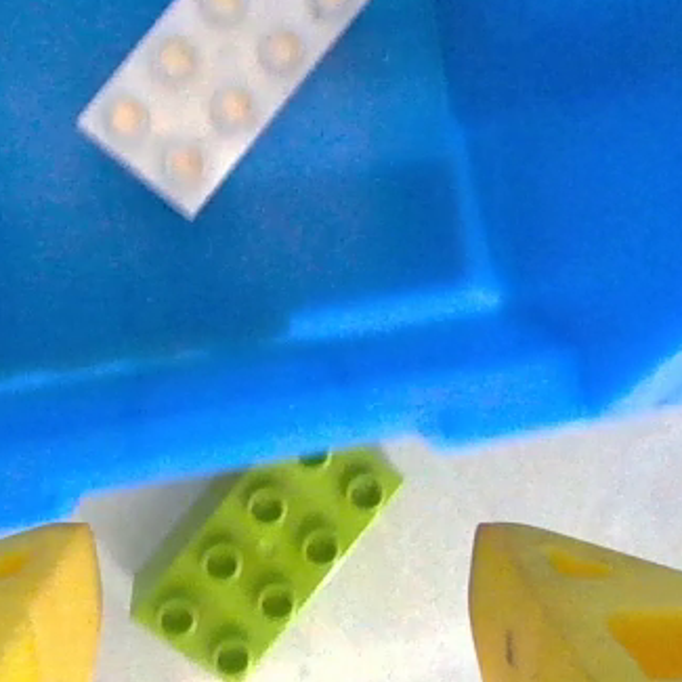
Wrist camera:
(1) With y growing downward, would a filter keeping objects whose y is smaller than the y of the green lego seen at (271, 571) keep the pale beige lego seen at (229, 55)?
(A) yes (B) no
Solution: A
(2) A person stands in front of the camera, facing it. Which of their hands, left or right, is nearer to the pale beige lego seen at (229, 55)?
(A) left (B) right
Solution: B
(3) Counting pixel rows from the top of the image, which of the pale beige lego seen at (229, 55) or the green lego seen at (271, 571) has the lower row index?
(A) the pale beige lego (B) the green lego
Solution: A
